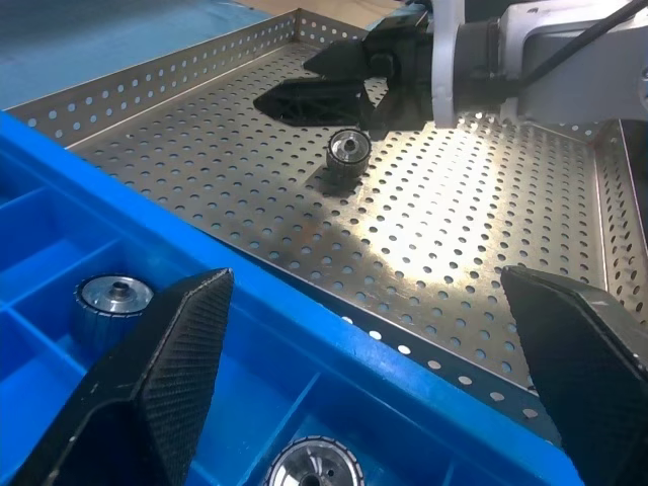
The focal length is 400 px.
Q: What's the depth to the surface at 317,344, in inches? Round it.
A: 6
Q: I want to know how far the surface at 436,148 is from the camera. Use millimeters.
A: 389
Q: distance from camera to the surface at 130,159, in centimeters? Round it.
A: 31
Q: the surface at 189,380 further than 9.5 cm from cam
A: nope
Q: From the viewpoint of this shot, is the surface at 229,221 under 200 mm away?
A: nope
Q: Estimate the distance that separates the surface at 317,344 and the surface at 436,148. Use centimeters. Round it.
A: 29
